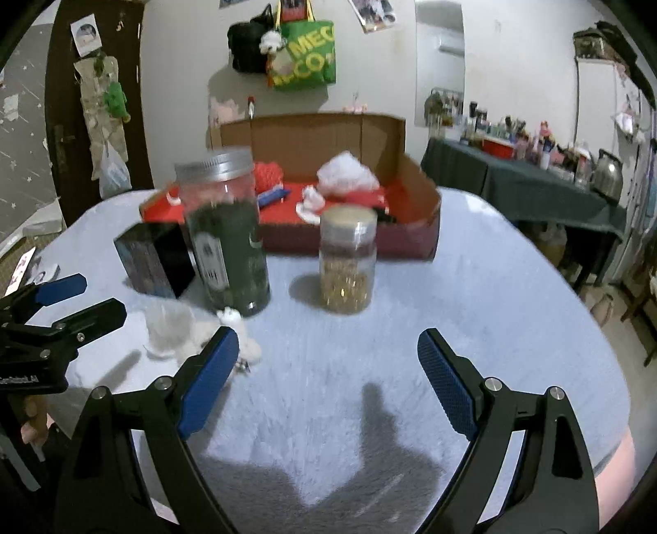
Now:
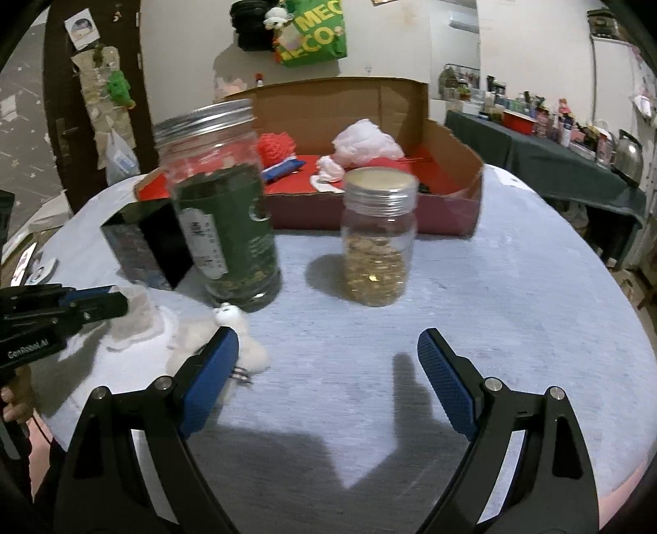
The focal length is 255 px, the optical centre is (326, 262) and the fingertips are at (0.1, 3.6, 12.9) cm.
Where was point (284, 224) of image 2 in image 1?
[273, 247]
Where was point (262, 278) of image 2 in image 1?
[256, 290]
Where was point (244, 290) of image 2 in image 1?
[240, 299]
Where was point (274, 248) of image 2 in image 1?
[266, 267]
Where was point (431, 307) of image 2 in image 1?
[391, 316]
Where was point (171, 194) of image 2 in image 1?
[184, 220]
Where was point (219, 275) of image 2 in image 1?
[222, 286]
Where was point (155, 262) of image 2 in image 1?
[164, 274]
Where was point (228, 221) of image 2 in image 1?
[231, 244]
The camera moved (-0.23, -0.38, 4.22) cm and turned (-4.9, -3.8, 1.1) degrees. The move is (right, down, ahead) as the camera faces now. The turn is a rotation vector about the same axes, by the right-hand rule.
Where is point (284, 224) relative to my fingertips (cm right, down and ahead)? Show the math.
Match in image 1: (273, 247)
Lens distortion: small
Corrected for the turn = (273, 247) rotated by (4.9, 3.8, -1.1) degrees = (290, 226)
Parallax in x = 290 - 284 = 6 px, too small to triangulate
Estimated depth: about 22.5 cm
Right of the camera = (x - centre x) * depth / focal length = (284 - 326) * 22.5 / 255 = -3.7 cm
Down from the camera = (y - centre y) * depth / focal length = (224 - 262) * 22.5 / 255 = -3.4 cm
Offset = (right, down, depth) - fingertips = (-3.7, -3.4, 22.5) - (0.1, 3.6, 12.9) = (-3.8, -7.0, 9.6) cm
Would closing now pinch that exact spot? no
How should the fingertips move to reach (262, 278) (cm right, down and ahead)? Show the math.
Match in image 1: (256, 290)
Lens distortion: too large to triangulate
Estimated depth: about 15.3 cm
Right of the camera = (x - centre x) * depth / focal length = (262 - 326) * 15.3 / 255 = -3.8 cm
Down from the camera = (y - centre y) * depth / focal length = (278 - 262) * 15.3 / 255 = 1.0 cm
Offset = (right, down, depth) - fingertips = (-3.8, 1.0, 15.3) - (0.1, 3.6, 12.9) = (-3.9, -2.6, 2.4) cm
Would closing now pinch that exact spot? no
